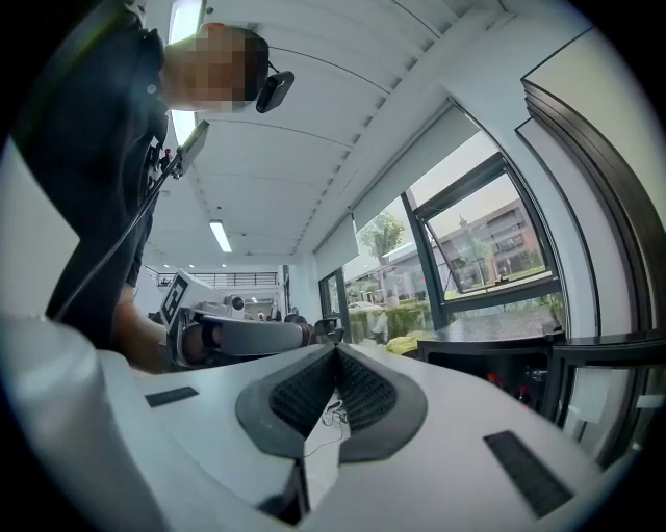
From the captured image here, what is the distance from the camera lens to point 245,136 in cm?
124.3

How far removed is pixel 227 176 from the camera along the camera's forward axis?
1.655 m

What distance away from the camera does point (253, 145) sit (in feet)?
4.522

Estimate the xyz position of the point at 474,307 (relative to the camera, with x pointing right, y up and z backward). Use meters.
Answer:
(1.004, -0.298, -0.903)

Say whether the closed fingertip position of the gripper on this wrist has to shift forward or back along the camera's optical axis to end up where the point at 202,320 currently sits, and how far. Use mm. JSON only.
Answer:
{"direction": "forward", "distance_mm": 35}

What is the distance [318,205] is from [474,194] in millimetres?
2219

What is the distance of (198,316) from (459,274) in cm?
155.0

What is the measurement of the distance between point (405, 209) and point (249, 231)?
9.635 feet

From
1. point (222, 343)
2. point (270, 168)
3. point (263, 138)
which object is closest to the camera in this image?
point (222, 343)

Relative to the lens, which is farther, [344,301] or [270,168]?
[344,301]

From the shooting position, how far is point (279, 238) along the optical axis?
351.4cm

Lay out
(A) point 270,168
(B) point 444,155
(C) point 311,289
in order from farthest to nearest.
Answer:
(C) point 311,289 → (A) point 270,168 → (B) point 444,155

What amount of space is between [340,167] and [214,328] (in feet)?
7.356

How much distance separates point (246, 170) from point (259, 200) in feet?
1.944

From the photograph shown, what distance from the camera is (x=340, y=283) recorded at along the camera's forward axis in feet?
8.808

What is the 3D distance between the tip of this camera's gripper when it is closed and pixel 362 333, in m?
2.350

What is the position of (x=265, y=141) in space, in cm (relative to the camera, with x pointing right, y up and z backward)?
(-75.6, 135.8, -137.3)

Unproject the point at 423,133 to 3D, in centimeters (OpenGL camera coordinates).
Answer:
(81.7, 123.6, -109.2)

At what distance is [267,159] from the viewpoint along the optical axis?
5.250ft

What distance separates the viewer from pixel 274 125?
3.979 ft

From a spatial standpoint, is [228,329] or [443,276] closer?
[228,329]

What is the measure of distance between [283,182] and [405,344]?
2.447 m

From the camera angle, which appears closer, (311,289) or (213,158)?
(213,158)

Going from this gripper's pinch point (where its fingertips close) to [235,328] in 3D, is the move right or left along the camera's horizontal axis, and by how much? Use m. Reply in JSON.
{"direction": "left", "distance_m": 0.089}

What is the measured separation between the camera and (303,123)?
49.56 inches

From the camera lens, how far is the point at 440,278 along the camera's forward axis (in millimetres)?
1151

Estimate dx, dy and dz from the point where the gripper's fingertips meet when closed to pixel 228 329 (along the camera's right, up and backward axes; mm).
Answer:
(-97, -10, -24)
